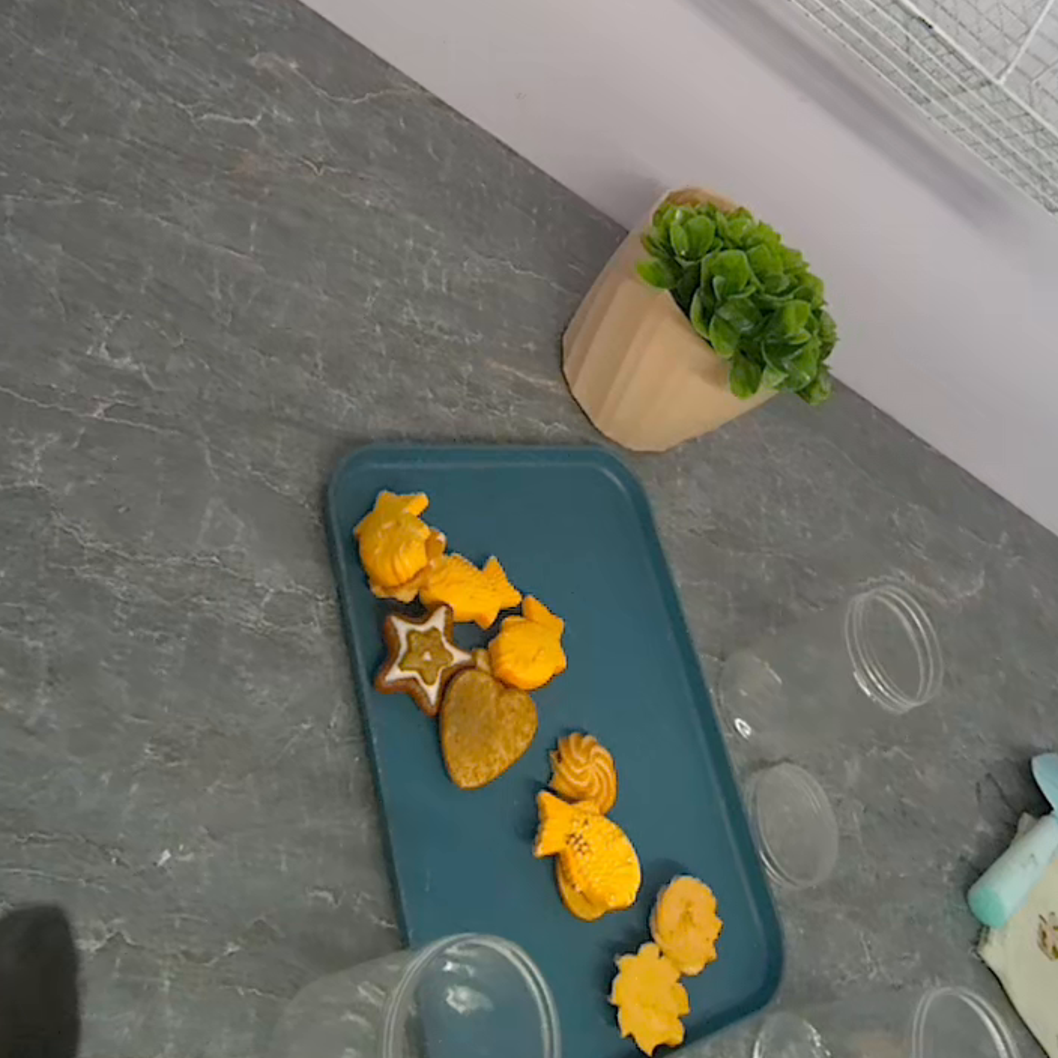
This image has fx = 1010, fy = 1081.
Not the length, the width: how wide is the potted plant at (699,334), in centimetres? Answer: 16.2
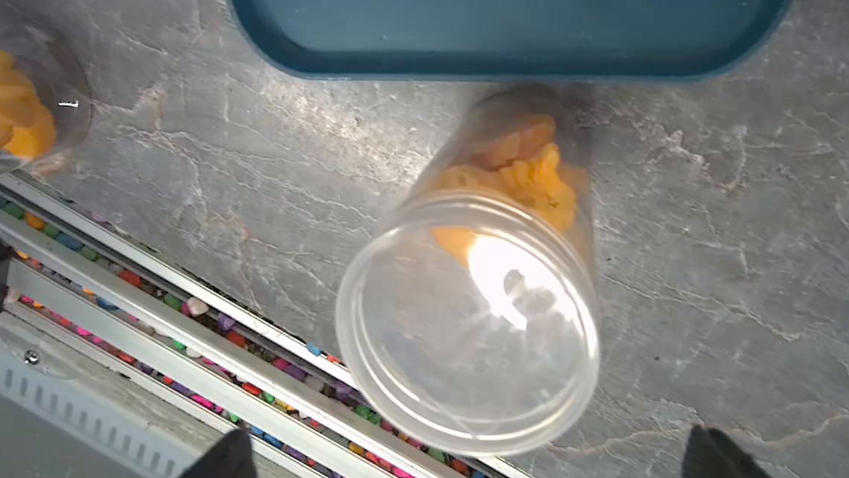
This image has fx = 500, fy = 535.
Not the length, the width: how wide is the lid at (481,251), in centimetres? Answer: 6.4
